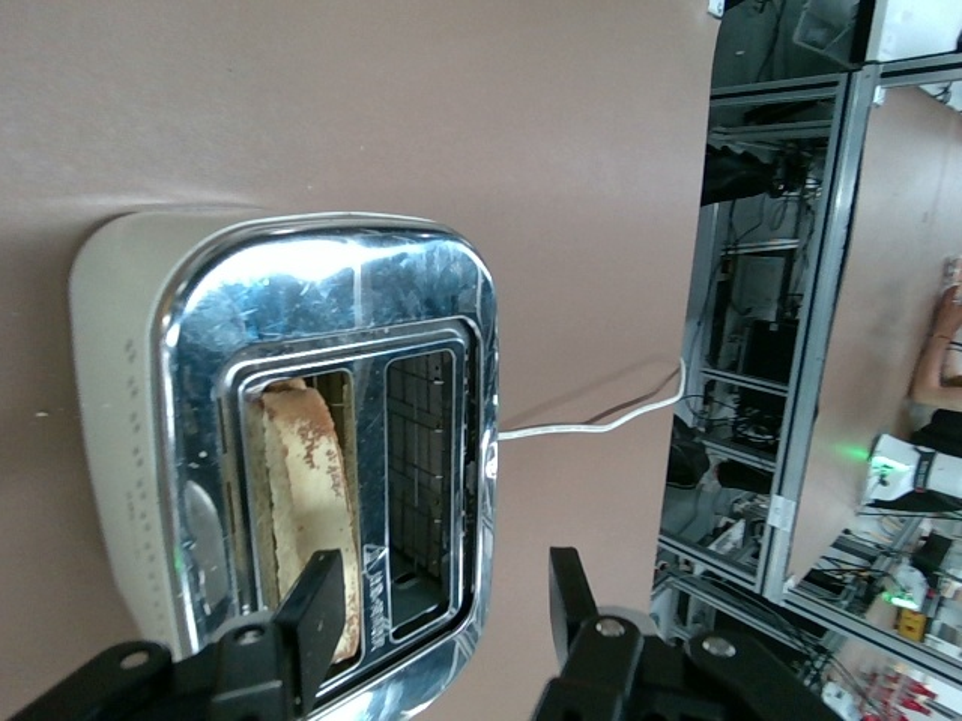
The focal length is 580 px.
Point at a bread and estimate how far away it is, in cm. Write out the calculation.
Location: (305, 514)
Opposite edges: (254, 527), (355, 516)
Span in the image = sqrt((355 - 254)**2 + (527 - 516)**2) = 102 px
Actual span ~ 3.6 cm
Distance = focal length * actual span / span in the image = 580 * 3.6 / 102 = 20.5 cm
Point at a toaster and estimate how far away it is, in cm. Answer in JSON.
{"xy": [205, 311], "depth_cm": 18.4}
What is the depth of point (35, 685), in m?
0.335
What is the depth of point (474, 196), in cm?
48.4
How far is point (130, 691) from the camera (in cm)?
9.7
